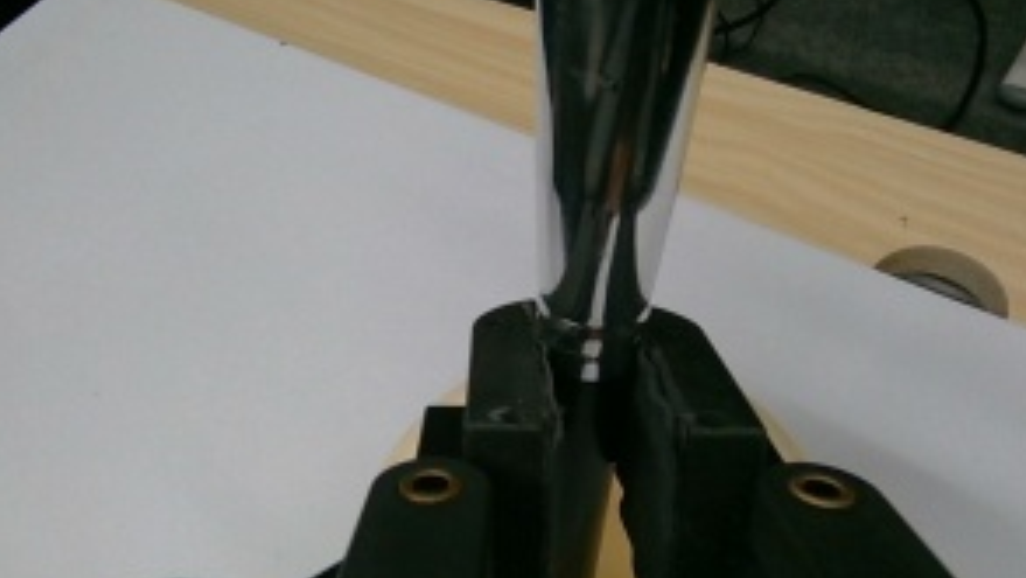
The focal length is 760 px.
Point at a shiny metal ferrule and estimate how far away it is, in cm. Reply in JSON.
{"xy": [625, 22], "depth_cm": 6.7}
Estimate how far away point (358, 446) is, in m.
0.281
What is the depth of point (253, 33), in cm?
43.9
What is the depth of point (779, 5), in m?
1.424
